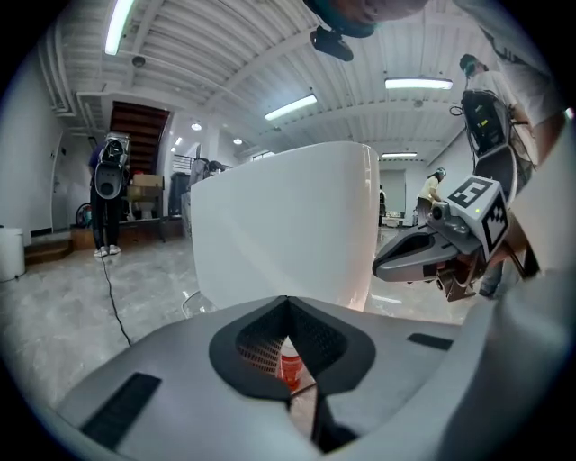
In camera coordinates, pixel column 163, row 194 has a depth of 2.09 meters.
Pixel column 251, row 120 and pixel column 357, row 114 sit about 2.70 meters from each other.
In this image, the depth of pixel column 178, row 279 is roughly 0.74 meters.
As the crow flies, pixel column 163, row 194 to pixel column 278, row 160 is 3.07 meters.
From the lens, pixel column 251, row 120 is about 3.02 meters away.
